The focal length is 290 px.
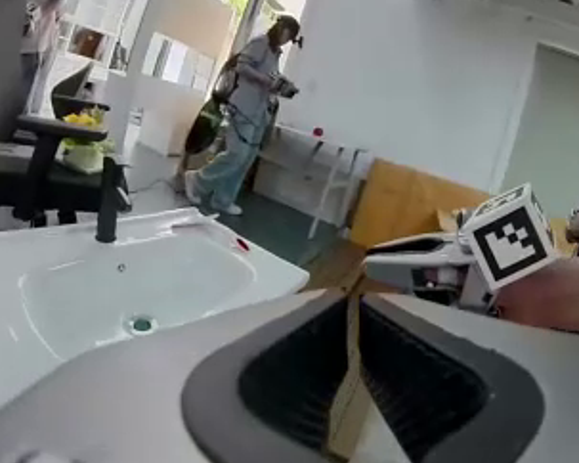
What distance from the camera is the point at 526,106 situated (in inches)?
73.31

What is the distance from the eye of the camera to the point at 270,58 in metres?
1.801

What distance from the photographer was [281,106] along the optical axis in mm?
2871

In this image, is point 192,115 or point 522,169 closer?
point 522,169

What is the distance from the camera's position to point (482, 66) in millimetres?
1904

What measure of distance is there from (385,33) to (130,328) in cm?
291.6

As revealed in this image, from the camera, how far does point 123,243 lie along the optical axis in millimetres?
619

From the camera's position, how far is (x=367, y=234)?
2.681m

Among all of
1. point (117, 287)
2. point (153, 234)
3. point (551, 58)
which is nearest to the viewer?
point (117, 287)

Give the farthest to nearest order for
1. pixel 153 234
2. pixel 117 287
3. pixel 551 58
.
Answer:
pixel 551 58 → pixel 153 234 → pixel 117 287

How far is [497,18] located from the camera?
170.1cm

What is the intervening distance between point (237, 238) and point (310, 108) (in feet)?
7.681

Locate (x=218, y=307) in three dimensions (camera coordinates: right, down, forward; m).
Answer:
(-0.136, 0.146, 0.574)

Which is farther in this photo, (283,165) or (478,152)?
(283,165)

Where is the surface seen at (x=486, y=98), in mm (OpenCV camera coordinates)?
(1735, -1117, 1969)

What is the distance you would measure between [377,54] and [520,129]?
156.4 cm

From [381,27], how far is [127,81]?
266.1 cm

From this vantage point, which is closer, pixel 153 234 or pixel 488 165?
pixel 153 234

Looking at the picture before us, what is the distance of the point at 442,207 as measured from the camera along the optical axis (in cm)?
231.0

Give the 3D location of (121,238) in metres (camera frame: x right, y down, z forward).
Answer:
(-0.371, 0.028, 0.630)

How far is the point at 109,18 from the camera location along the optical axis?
3.295m

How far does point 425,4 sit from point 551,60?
1.372 meters

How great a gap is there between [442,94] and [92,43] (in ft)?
16.759
